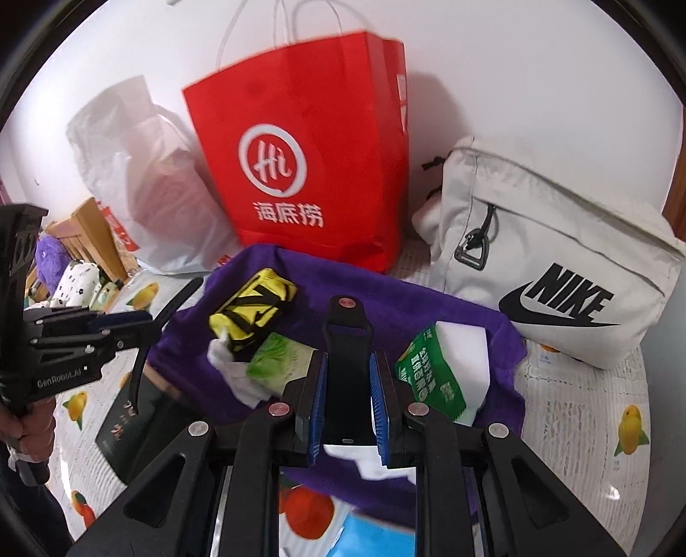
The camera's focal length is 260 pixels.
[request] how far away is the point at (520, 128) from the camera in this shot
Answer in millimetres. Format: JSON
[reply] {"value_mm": 231}
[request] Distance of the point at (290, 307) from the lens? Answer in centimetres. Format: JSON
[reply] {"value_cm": 30}
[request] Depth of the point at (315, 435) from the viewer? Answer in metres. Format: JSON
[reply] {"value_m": 0.07}
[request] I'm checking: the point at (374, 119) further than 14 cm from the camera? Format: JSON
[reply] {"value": true}
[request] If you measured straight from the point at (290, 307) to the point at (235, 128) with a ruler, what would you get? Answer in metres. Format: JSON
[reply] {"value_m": 0.21}
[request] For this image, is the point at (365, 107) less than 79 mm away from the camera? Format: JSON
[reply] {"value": false}
